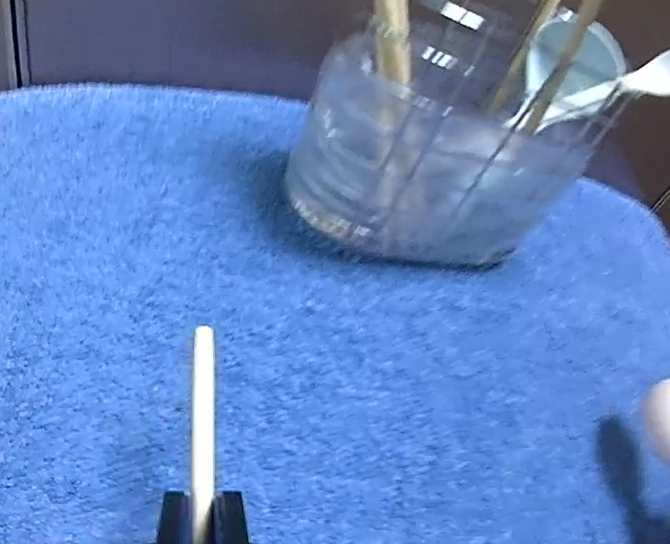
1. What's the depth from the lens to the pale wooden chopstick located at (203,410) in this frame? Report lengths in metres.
0.123
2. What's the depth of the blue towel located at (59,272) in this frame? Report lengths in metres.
0.199
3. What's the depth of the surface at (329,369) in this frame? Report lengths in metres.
0.214
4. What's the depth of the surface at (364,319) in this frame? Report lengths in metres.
0.238
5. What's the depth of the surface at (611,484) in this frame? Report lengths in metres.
0.234
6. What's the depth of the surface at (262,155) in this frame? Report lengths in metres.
0.285
